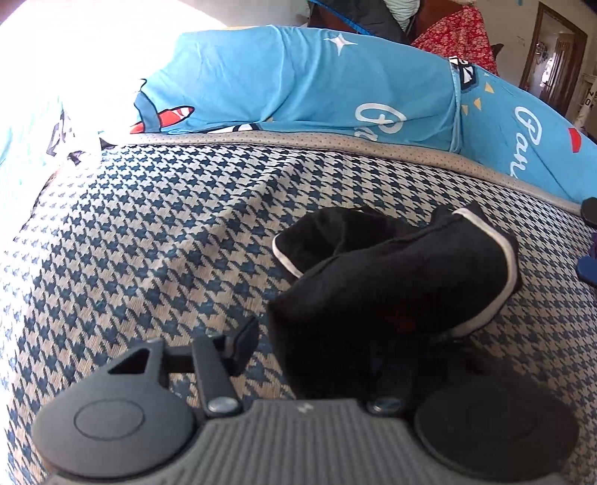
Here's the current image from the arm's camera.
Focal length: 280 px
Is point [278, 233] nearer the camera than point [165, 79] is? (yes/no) yes
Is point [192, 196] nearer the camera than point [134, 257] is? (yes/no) no
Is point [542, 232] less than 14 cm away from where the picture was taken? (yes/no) no
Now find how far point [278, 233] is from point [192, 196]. 11.2 cm
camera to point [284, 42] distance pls 31.3 cm
